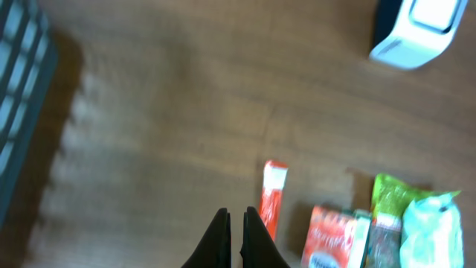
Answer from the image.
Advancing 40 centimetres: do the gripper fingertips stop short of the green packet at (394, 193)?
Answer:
no
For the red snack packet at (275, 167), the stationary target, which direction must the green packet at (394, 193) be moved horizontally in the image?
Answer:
left
